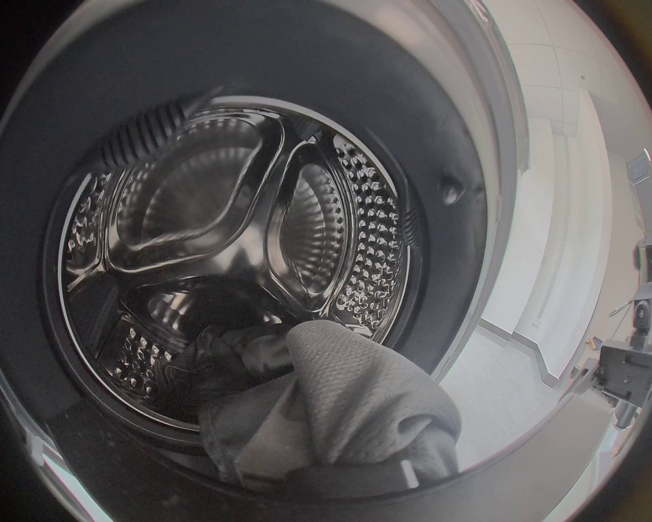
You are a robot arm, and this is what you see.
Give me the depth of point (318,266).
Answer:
40.2 cm
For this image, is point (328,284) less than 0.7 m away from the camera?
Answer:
yep
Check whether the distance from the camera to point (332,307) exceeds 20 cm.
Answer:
yep
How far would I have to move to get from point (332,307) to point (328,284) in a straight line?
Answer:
5.4 cm
